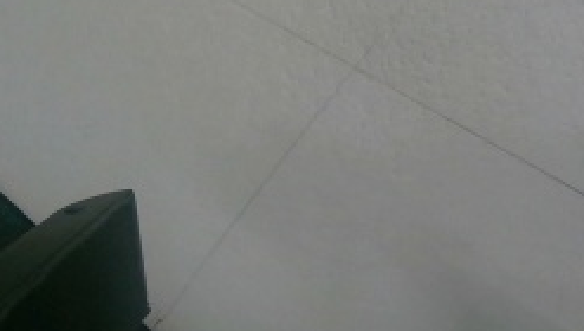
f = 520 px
Of pixel (391, 211) and pixel (258, 65), which lies nearer to the camera?
Answer: Pixel (391, 211).
Please compare pixel (518, 43) and pixel (150, 107) and say which is nearer to the camera.
Answer: Pixel (518, 43).
Where along the depth axis is pixel (403, 48), counting from the camera?
Answer: 0.178 m.
distance from camera to pixel (275, 98)?
Answer: 0.184 m.
